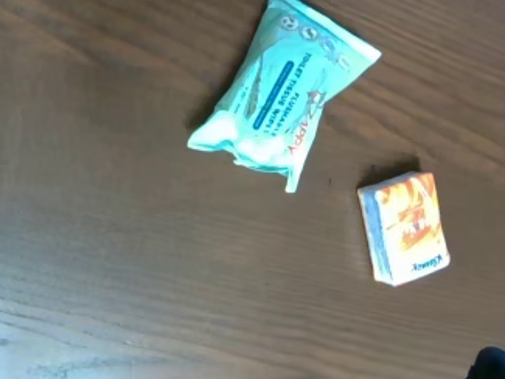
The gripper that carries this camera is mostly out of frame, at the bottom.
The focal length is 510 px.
How far left or right of the fingertips is the packet @ (306,61)? Measure in centimetres. Roughly is fine. Reply in plain English. Answer: Roughly 5 cm right for the packet @ (306,61).
Give me the range from the camera to the packet @ (306,61). Measure in centimetres. Roughly is fine. Reply in plain English. Answer: I'd estimate 32 cm.
